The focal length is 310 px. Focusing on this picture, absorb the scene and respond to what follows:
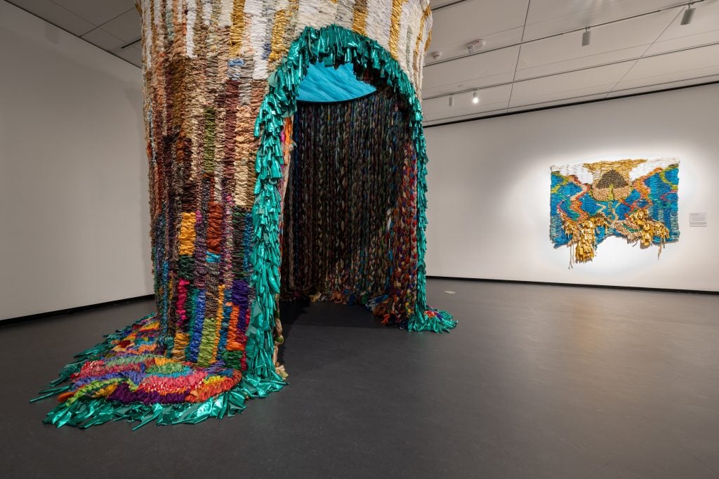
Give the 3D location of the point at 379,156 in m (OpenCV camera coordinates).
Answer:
(0.17, -0.71, 2.66)

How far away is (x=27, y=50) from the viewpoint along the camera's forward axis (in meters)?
2.38

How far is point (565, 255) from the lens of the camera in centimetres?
416

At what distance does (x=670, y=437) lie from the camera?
1.05 meters

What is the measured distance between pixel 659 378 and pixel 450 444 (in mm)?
1220

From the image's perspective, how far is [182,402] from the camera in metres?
1.18

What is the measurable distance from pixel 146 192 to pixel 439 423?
11.1 ft

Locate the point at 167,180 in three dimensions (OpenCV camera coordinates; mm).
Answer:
(-897, -277, 1450)

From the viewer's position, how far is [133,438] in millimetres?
1025

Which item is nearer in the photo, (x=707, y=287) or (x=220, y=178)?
(x=220, y=178)

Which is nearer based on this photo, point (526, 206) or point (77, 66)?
point (77, 66)

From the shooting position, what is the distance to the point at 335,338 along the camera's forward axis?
2.01 m

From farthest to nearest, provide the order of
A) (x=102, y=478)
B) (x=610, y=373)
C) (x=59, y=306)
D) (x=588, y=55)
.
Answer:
(x=588, y=55)
(x=59, y=306)
(x=610, y=373)
(x=102, y=478)

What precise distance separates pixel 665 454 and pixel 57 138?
13.3ft

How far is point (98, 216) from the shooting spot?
109 inches

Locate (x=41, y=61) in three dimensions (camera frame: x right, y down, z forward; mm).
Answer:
(-2519, -1408, 2455)

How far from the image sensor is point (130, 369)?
4.31ft

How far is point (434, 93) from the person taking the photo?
3.79 metres

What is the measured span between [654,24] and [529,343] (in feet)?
9.27

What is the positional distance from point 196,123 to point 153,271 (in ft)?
2.85

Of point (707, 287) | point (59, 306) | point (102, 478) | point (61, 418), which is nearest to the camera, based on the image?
point (102, 478)

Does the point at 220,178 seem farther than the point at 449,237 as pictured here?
No

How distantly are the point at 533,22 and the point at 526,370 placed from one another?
267cm
